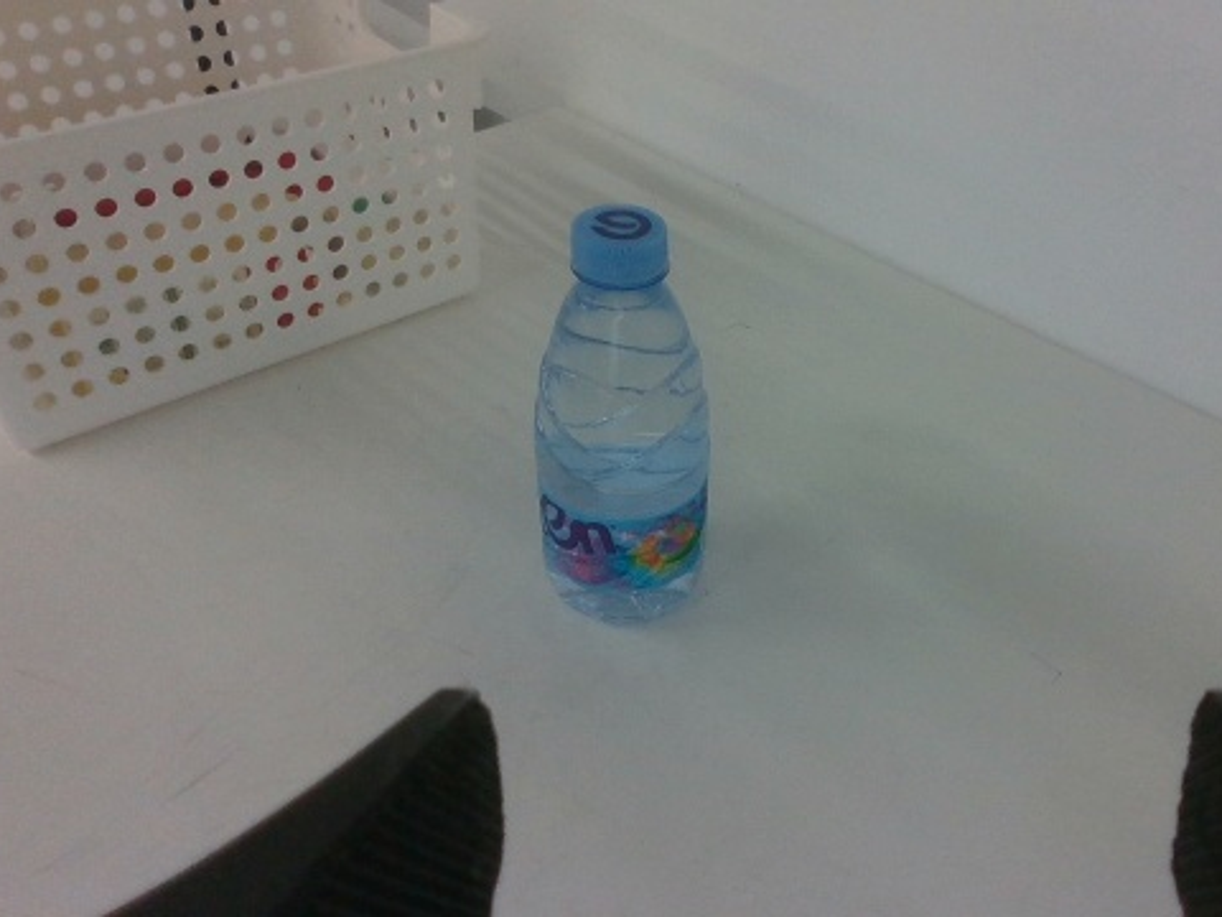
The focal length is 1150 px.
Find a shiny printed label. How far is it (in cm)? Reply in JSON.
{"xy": [625, 541], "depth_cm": 42.3}
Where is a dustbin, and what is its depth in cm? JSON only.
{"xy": [215, 217], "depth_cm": 50.3}
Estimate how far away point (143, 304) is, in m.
0.504
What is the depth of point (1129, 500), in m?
0.547
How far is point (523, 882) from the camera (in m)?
0.367
